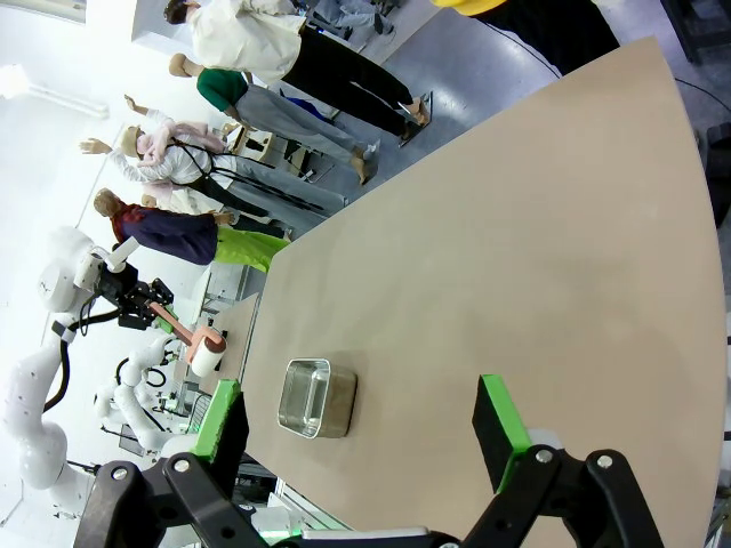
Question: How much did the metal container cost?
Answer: The photo doesn't show a price, so I can't tell what it cost.

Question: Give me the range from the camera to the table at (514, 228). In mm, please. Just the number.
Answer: 457

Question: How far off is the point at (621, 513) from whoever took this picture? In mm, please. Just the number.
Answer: 71

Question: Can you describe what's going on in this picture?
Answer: In a sideways view, a gripper with green-tipped fingers reaches over a tan table with a metal container on it, while white robot arms and several mannequins in clothes stand in the background.

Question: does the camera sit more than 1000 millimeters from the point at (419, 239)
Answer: no

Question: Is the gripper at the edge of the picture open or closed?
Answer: It's open.

